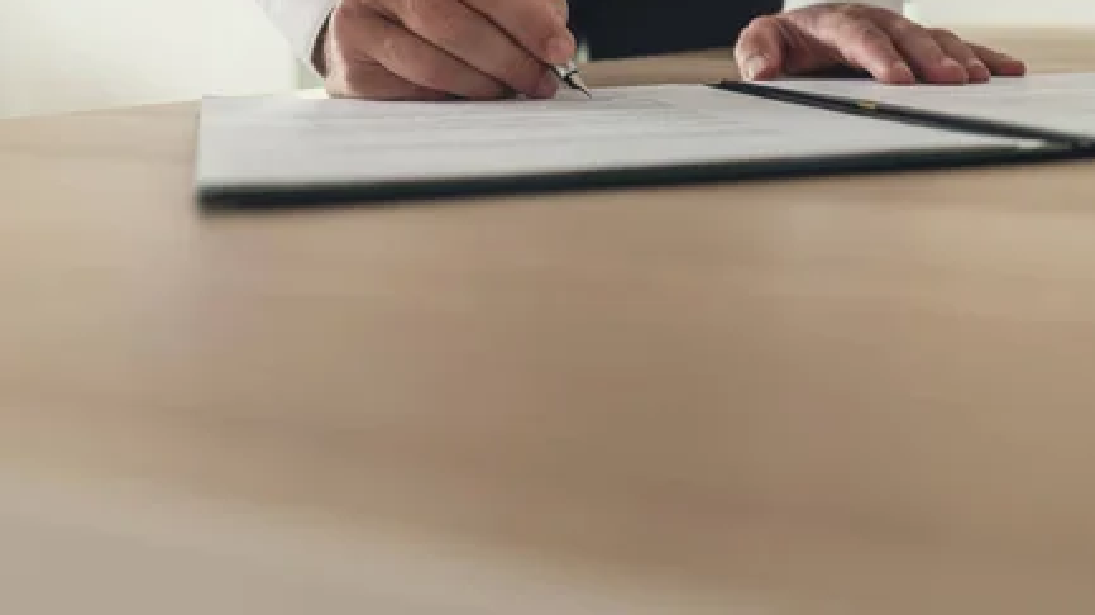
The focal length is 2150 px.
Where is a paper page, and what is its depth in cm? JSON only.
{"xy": [532, 140], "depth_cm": 58.9}
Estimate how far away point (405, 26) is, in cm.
73.4
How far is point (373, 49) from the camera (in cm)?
73.9
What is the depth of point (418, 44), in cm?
72.9
